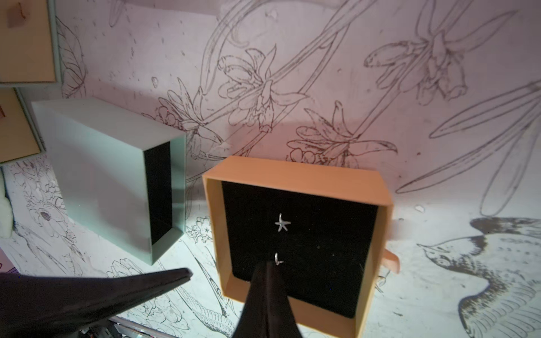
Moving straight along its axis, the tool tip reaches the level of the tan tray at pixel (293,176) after 21 mm.
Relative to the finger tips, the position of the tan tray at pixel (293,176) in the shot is higher.
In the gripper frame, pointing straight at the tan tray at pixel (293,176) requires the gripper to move up.
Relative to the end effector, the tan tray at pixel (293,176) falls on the right.
